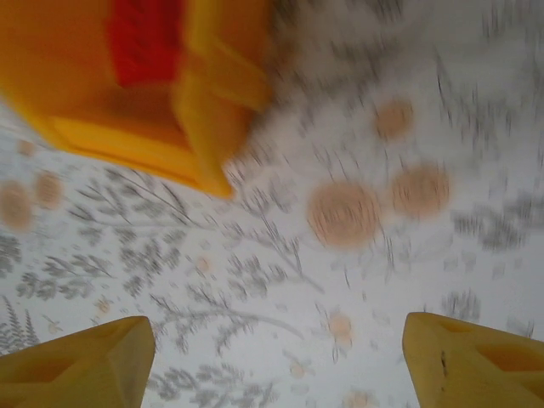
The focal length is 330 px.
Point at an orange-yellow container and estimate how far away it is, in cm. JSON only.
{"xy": [222, 84], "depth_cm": 13.0}
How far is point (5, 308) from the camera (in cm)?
28.7
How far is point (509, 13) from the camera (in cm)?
14.6
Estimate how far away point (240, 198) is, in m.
0.20
